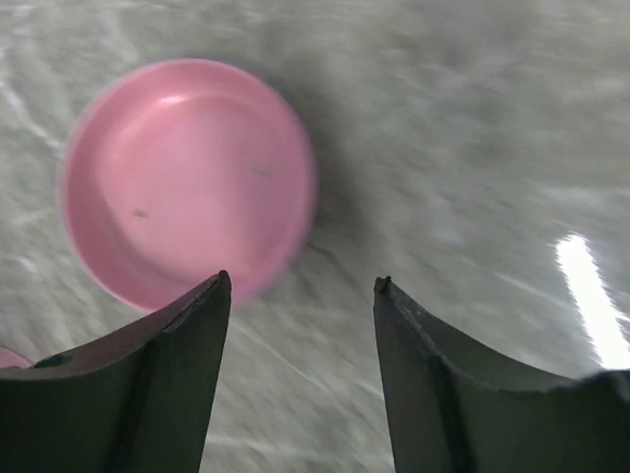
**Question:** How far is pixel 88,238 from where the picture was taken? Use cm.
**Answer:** 19.3 centimetres

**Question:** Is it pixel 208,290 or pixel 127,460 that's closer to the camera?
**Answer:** Pixel 127,460

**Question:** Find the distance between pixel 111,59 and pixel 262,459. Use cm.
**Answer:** 22.4 centimetres

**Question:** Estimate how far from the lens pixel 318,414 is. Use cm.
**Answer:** 21.1 centimetres

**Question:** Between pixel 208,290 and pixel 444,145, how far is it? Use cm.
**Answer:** 12.0 centimetres

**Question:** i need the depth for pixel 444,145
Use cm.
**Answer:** 18.5 centimetres

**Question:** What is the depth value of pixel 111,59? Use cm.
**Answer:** 22.3 centimetres

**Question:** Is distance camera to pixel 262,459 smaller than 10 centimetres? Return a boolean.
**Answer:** False

